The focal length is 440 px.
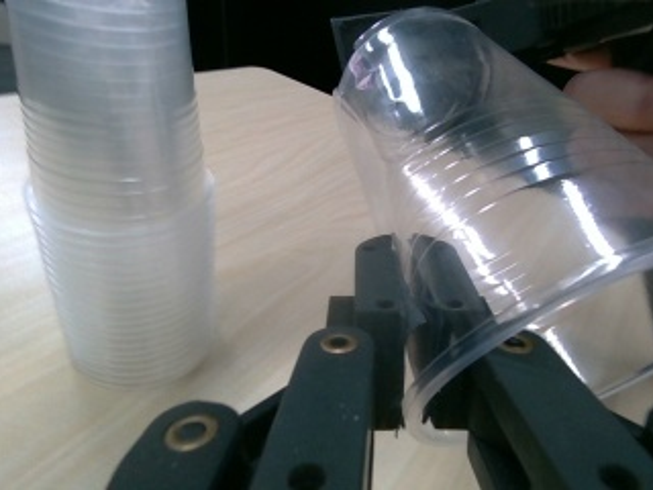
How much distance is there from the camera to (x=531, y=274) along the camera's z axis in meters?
0.072

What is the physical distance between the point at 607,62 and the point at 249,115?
0.412m

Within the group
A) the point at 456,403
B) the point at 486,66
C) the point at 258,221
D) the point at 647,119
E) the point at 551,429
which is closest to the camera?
the point at 551,429

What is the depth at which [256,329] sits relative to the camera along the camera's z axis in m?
0.259

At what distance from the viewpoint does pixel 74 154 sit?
0.150 m

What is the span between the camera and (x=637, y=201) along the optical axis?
0.068 metres

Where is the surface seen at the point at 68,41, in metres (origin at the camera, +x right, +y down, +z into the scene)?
(-0.076, -0.060, 0.134)

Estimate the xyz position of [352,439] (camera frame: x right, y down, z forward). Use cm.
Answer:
(0.3, 2.3, 5.2)

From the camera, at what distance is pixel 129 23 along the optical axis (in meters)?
0.138

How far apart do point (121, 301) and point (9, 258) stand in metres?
0.135

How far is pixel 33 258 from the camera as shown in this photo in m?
0.276

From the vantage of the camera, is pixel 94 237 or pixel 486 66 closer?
pixel 486 66

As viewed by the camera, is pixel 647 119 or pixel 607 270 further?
pixel 647 119

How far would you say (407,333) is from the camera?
0.080 meters

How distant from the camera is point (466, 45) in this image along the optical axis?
0.370 ft

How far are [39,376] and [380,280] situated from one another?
20.0 cm

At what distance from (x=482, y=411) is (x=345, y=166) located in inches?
15.58

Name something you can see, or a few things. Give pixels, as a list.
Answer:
- single clear plastic cup [539, 192]
